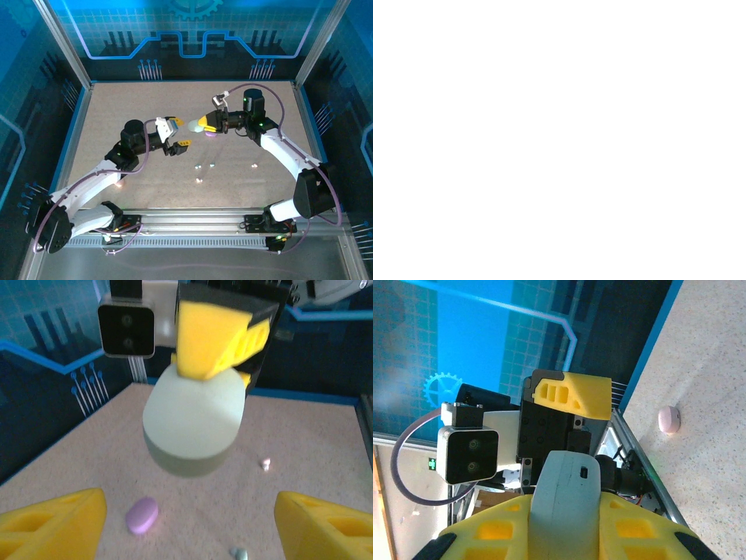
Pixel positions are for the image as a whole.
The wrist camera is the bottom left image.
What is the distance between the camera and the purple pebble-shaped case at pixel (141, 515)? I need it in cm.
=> It's 36.4 cm away.
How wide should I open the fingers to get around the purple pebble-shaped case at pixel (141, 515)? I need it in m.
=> 0.060 m
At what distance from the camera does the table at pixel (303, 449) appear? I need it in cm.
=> 47.7 cm.
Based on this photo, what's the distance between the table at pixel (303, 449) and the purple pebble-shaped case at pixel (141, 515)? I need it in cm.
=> It's about 35.1 cm.
